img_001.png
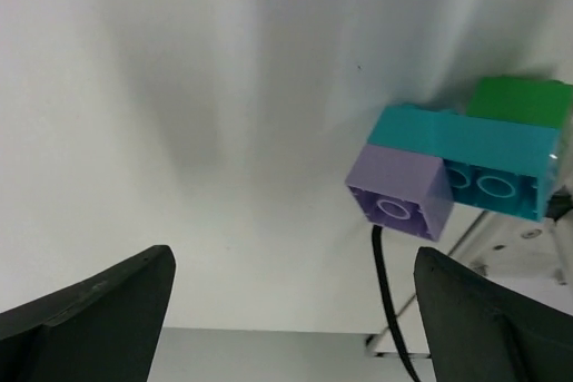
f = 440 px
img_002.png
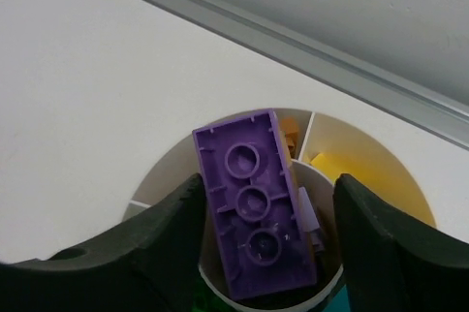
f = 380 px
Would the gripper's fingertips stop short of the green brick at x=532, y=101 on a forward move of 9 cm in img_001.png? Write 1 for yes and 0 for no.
0
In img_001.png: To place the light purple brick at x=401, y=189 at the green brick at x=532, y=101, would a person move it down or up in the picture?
Up.
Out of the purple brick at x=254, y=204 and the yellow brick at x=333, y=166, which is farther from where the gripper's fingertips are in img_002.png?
The yellow brick.
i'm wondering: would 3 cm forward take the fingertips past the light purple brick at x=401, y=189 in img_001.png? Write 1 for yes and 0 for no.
1
